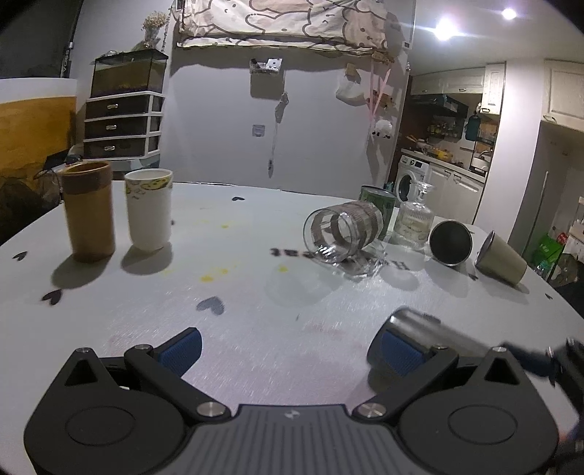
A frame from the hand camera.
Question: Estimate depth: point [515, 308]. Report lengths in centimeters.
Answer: About 33.6cm.

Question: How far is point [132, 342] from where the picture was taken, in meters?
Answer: About 0.195m.

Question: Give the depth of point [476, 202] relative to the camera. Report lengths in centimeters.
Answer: About 175.1cm.

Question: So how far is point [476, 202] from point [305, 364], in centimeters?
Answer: About 220.0cm.

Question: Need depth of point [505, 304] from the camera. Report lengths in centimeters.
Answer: About 34.3cm.

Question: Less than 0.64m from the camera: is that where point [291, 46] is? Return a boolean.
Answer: False

